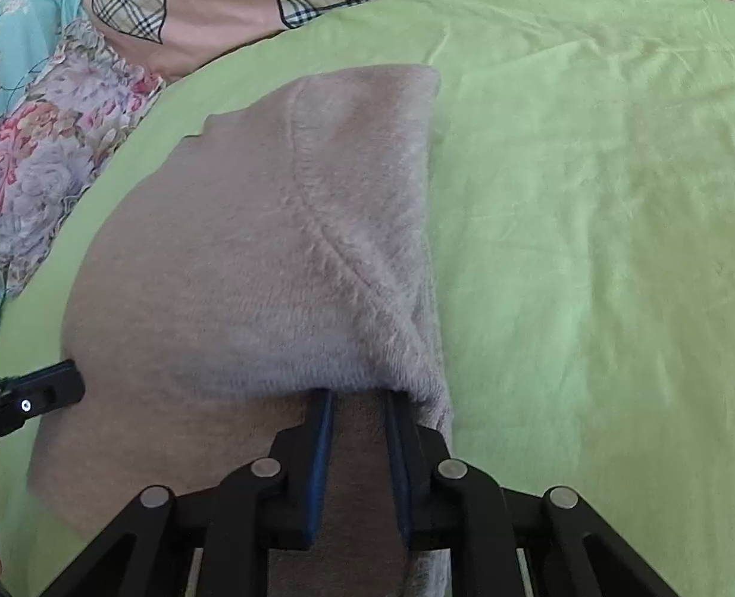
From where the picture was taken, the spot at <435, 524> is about 6.5 centimetres away.
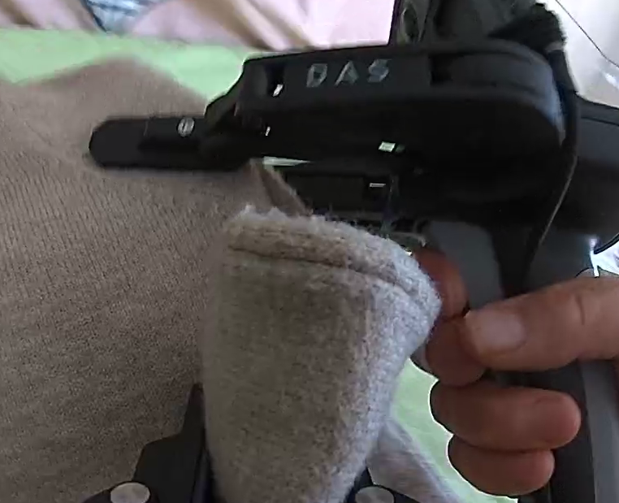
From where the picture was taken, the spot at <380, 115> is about 10.9 centimetres away.
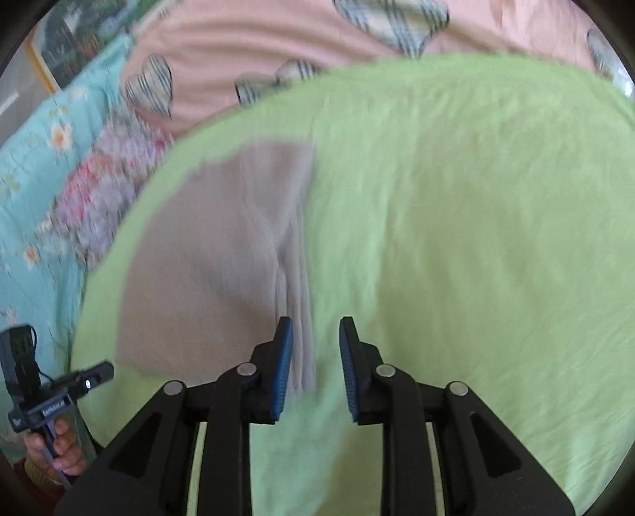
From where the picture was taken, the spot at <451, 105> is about 24.8 centimetres away.
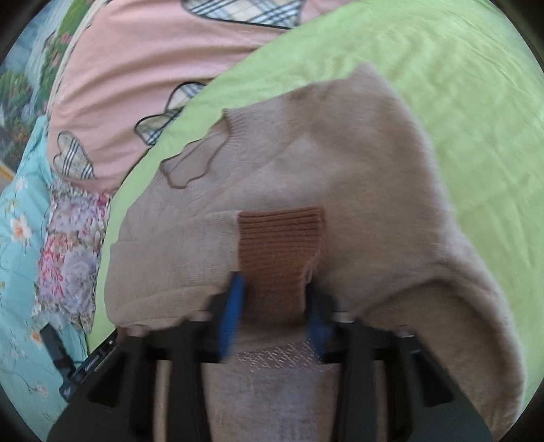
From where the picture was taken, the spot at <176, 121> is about 34.7 centimetres away.
